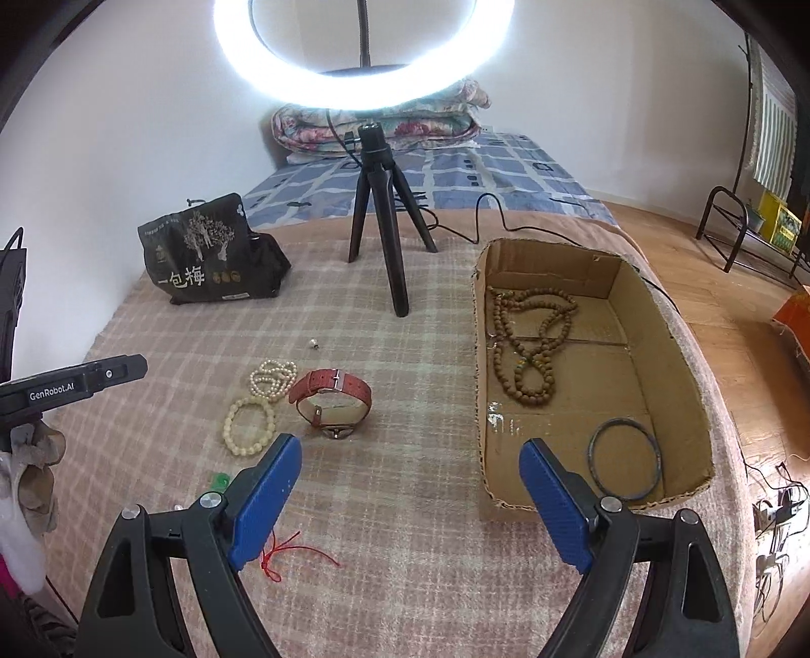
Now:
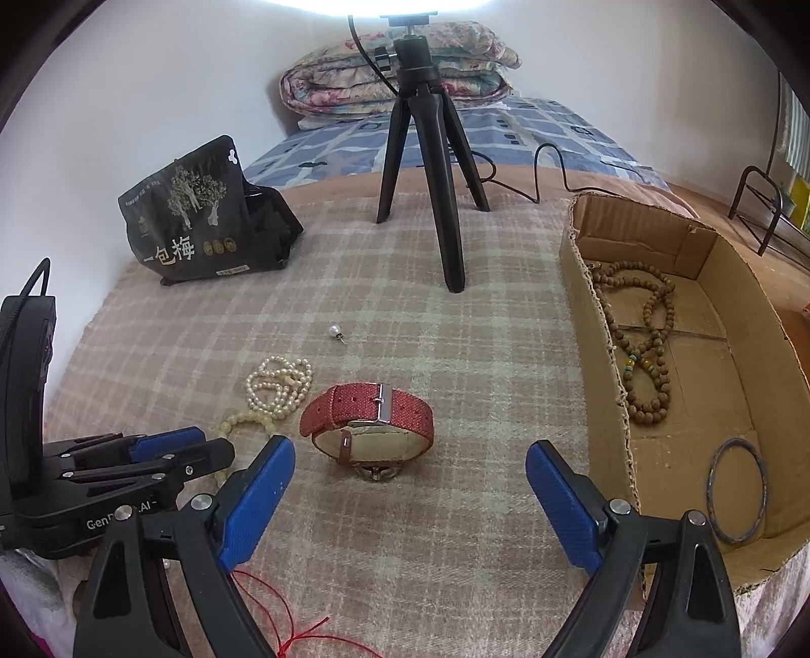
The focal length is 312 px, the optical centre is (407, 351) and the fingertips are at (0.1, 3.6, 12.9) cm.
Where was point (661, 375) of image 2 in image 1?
[546, 370]
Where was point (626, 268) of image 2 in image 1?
[537, 293]
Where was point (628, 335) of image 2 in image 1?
[524, 343]
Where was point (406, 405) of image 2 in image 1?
[353, 382]
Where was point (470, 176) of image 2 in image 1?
[419, 226]
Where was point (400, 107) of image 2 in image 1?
[363, 178]
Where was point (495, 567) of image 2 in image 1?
[412, 495]
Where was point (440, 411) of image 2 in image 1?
[380, 395]
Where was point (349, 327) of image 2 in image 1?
[323, 340]
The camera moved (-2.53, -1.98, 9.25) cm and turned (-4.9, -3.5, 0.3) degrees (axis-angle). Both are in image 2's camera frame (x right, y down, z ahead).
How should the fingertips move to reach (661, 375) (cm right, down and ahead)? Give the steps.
Same point in image 1: (546, 370)
Lens distortion: too large to triangulate
Estimated depth ≈ 15.0 cm
Right of the camera ≈ 16.2 cm
Down from the camera ≈ 1.5 cm
Offset = (right, down, depth) - fingertips = (16.2, 1.5, 15.0) - (0.1, 3.6, 12.9) = (16.1, -2.1, 2.1) cm
Between the fingers? no
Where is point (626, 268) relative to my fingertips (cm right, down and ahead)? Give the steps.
Same point in image 1: (537, 293)
Lens distortion: too large to triangulate
Estimated depth ≈ 21.0 cm
Right of the camera ≈ 18.6 cm
Down from the camera ≈ -7.1 cm
Offset = (right, down, depth) - fingertips = (18.6, -7.1, 21.0) - (0.1, 3.6, 12.9) = (18.5, -10.7, 8.1) cm
Between the fingers? no
